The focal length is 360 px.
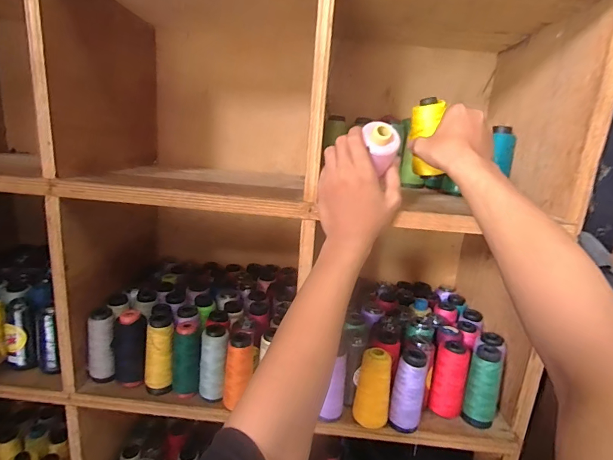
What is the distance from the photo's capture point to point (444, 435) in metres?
0.53

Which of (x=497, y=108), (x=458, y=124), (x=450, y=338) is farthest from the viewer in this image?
(x=497, y=108)

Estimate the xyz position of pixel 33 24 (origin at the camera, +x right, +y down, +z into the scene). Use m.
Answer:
(-0.322, -0.241, 0.413)

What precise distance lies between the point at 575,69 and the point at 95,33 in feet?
2.20

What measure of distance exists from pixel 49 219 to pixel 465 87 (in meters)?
0.72

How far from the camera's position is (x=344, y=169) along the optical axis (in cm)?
41.5

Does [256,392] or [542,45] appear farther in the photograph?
[542,45]

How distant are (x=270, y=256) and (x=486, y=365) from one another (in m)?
0.51

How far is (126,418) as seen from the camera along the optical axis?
63.7cm

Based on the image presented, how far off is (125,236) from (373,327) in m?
0.48

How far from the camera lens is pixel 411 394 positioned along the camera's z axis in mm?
517

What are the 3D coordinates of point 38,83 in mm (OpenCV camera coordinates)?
(-326, -177, 426)

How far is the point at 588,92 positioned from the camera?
0.45 meters

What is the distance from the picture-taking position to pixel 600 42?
44.2 cm

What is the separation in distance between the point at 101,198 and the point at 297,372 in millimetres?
340

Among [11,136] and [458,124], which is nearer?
[458,124]

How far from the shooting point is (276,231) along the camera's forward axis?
0.87 m

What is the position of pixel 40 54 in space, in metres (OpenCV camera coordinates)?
(-0.321, -0.211, 0.423)

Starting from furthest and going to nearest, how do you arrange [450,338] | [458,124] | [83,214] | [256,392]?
1. [450,338]
2. [83,214]
3. [458,124]
4. [256,392]

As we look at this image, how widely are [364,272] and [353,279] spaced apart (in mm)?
399

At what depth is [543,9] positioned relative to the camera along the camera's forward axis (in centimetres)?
47.5

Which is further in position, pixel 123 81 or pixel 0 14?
pixel 0 14

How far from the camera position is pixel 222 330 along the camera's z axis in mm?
536
